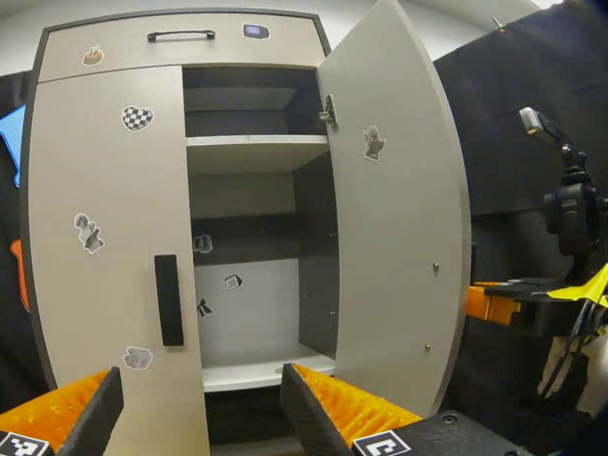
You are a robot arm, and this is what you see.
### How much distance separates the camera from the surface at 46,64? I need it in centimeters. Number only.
32.6

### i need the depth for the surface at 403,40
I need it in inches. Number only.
11.2

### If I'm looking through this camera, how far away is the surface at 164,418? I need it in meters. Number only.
0.398

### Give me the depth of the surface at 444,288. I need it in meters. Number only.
0.296

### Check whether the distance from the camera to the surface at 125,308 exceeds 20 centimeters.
yes

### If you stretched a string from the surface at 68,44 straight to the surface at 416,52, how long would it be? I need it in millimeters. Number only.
527

